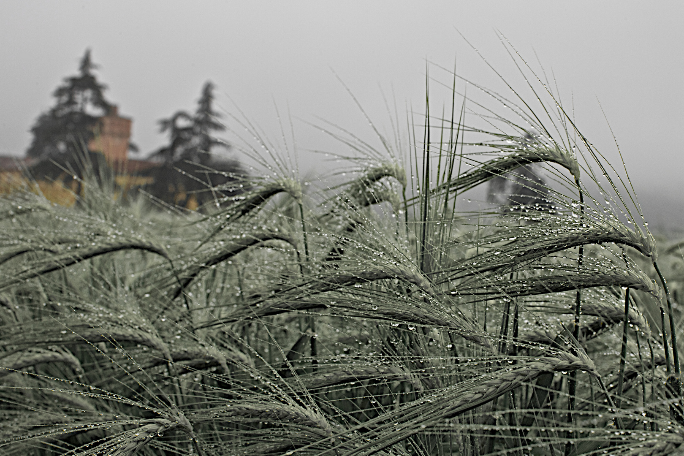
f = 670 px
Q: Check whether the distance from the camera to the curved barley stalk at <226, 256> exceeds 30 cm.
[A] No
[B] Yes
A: B
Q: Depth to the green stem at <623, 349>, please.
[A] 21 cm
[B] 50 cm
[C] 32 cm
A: B
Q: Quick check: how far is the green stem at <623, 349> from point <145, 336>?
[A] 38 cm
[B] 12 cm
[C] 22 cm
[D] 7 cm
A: A
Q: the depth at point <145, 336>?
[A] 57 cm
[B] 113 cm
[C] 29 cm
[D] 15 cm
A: A
